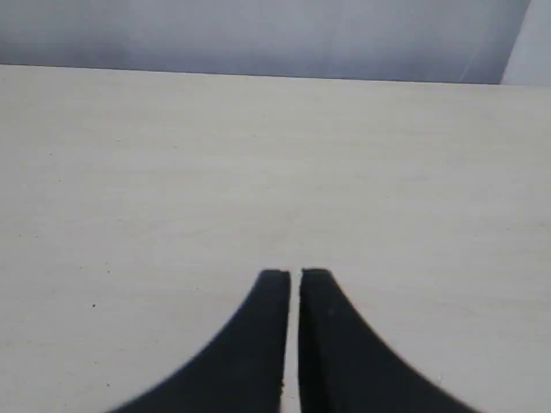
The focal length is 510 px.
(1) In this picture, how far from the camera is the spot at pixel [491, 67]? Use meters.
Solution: Around 0.677m.
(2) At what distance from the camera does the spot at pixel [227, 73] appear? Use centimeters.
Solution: Maybe 69.1cm.
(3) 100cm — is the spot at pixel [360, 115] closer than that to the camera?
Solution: Yes.
